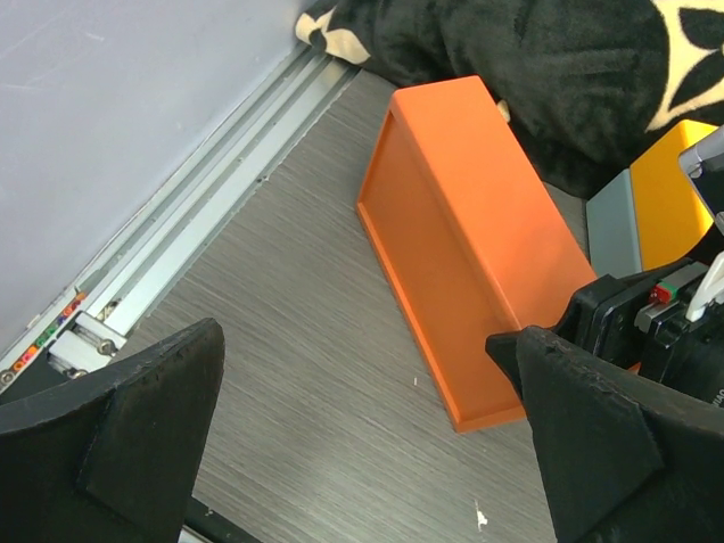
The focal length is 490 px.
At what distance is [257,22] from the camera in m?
0.494

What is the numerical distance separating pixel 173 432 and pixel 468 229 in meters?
0.227

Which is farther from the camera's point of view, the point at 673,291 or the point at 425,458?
the point at 425,458

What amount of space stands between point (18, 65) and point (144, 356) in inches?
10.72

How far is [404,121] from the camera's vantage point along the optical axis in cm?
33.1

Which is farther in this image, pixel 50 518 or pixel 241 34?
pixel 241 34

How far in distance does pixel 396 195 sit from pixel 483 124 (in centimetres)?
8.7

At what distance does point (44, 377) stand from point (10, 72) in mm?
232

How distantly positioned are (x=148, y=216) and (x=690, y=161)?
447mm

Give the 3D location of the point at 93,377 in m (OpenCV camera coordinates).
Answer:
(-0.053, 0.021, 0.099)

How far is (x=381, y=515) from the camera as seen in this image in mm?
382

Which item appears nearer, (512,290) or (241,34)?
(512,290)

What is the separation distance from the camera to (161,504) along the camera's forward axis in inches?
4.16

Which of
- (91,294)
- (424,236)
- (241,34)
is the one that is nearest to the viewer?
(424,236)

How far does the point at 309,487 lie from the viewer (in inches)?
15.01

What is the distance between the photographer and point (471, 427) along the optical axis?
1.268ft

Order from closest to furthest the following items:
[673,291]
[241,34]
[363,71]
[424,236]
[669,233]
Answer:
[673,291], [424,236], [669,233], [241,34], [363,71]

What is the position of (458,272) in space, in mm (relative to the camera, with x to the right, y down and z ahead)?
(65, 1, 332)

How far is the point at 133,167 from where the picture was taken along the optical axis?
44.8 centimetres

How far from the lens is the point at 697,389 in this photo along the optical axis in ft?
0.646

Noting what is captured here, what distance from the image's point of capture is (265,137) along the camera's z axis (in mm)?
519

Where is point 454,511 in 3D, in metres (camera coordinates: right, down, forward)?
(0.075, 0.194, 0.392)

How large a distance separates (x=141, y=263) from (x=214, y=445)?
0.592ft
